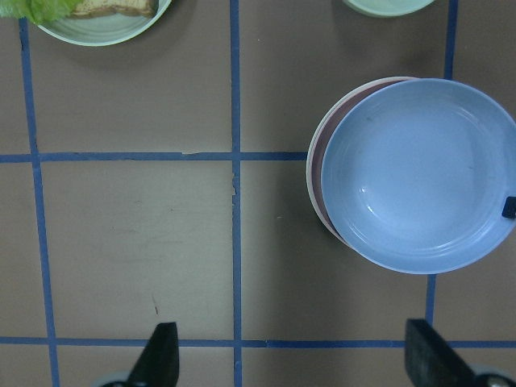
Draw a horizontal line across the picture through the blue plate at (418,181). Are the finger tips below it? yes
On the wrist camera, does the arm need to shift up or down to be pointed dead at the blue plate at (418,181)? up
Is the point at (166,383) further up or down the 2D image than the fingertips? down
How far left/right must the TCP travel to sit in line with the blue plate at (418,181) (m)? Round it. right: 0.16 metres
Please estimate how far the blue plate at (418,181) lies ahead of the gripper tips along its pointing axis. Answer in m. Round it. about 0.25 metres
